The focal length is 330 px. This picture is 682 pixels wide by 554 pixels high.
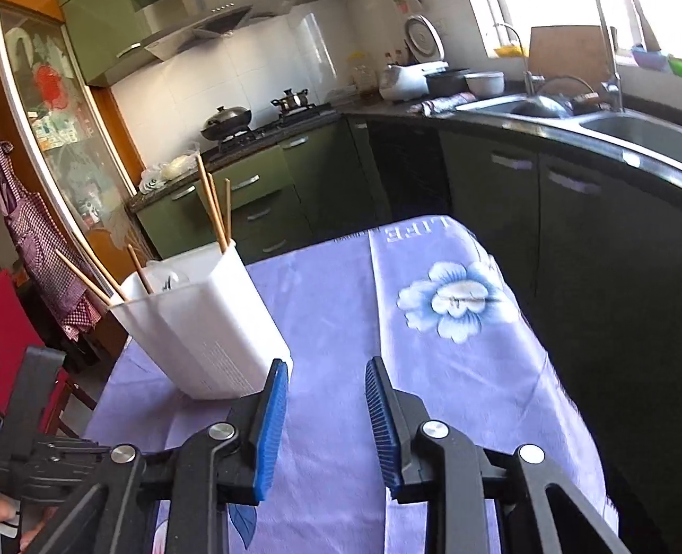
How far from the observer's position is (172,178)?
168.5 centimetres

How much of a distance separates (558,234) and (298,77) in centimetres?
199.8

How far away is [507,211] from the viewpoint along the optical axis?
2.469 feet

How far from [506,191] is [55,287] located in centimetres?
159.6

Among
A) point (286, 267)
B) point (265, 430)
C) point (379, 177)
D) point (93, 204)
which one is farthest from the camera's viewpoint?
point (379, 177)

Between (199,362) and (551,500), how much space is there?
307mm

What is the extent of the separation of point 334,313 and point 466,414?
0.209m

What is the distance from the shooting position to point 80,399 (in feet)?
3.586

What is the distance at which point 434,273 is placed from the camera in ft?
1.342

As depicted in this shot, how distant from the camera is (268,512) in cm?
21.5

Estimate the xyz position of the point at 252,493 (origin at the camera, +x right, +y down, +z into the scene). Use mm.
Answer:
(-19, 47, 58)

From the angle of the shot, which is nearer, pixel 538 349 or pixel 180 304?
pixel 180 304

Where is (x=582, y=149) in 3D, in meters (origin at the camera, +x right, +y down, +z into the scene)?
(0.429, -0.230, 0.429)

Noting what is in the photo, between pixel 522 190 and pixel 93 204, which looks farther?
pixel 93 204

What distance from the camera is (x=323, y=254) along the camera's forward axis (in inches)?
21.03

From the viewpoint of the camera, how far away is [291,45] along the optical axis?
1811 millimetres

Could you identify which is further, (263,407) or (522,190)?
(522,190)

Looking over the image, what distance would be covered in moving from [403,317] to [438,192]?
84.8 centimetres

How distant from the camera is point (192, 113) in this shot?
71.81 inches

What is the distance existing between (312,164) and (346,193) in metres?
0.267

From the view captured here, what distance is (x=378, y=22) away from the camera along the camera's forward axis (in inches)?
62.30

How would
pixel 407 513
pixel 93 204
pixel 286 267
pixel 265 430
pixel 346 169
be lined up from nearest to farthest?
pixel 265 430, pixel 407 513, pixel 286 267, pixel 93 204, pixel 346 169

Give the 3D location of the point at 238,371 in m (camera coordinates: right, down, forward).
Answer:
(-0.098, 0.091, 0.294)
